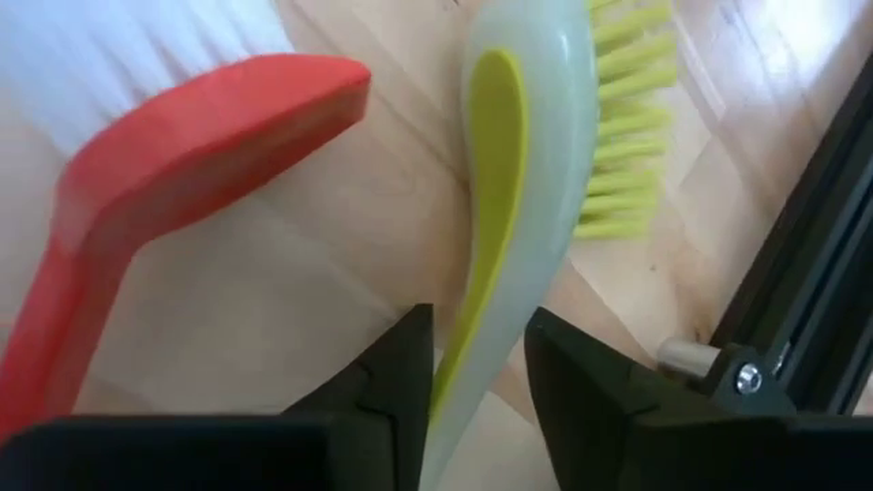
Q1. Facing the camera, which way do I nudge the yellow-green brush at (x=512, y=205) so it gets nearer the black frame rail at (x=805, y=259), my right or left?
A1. left

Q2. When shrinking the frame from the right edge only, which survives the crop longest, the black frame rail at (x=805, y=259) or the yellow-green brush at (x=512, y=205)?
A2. the yellow-green brush

